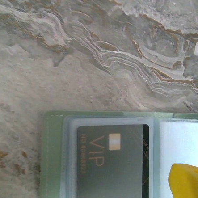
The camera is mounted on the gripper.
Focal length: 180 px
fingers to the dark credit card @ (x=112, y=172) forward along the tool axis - 2 cm
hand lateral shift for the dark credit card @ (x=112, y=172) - Right by 2 cm
